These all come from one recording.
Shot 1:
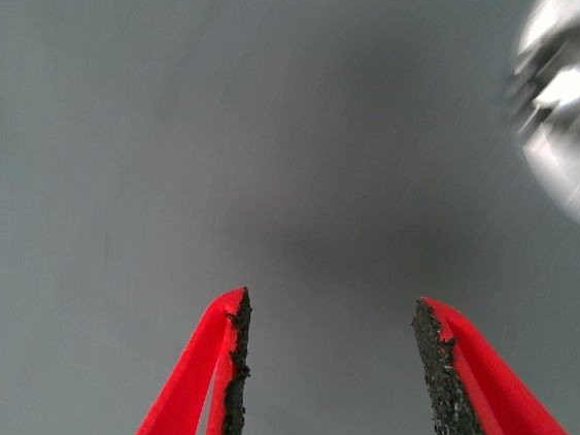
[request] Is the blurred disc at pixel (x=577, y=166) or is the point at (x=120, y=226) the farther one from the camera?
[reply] point at (x=120, y=226)
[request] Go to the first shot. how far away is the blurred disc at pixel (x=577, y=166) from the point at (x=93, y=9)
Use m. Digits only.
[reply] 0.192
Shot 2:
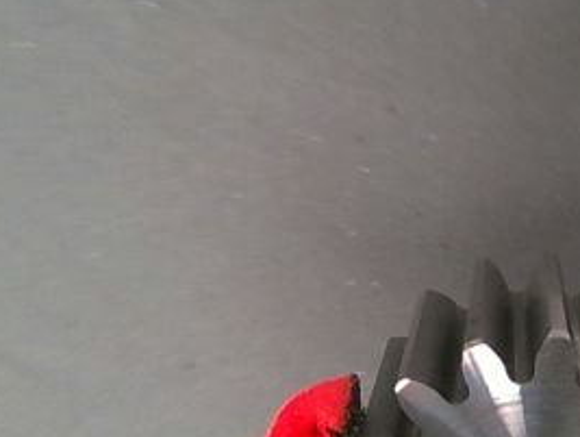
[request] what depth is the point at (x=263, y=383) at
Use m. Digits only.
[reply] 0.191
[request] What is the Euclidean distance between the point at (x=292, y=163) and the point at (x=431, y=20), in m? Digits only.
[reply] 0.041
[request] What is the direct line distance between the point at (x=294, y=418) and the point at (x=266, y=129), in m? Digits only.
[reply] 0.095
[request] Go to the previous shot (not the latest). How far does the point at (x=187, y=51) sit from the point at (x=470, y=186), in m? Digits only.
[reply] 0.123
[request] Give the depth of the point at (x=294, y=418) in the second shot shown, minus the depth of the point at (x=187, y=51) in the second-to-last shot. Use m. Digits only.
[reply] -0.063
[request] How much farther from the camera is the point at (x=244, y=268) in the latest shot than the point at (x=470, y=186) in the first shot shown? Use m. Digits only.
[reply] 0.028
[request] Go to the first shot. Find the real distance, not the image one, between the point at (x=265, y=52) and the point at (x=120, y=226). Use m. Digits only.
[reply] 0.095
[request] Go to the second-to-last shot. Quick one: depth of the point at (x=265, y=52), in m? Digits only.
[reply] 0.151
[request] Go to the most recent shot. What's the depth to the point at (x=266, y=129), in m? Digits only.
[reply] 0.177
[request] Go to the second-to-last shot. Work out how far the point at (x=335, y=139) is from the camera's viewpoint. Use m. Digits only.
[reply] 0.158
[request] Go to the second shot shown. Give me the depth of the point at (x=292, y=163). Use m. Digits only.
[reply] 0.177
